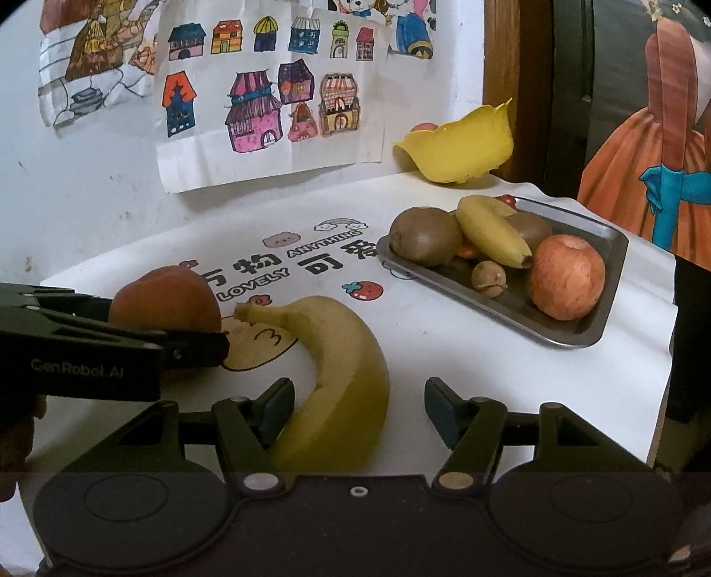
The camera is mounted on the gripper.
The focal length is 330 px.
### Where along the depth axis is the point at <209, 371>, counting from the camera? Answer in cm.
18.4 cm.

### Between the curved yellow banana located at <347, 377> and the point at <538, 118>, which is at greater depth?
The point at <538, 118>.

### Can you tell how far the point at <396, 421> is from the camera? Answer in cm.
15.9 cm.

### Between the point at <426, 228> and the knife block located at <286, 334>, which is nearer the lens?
No knife block in this image.

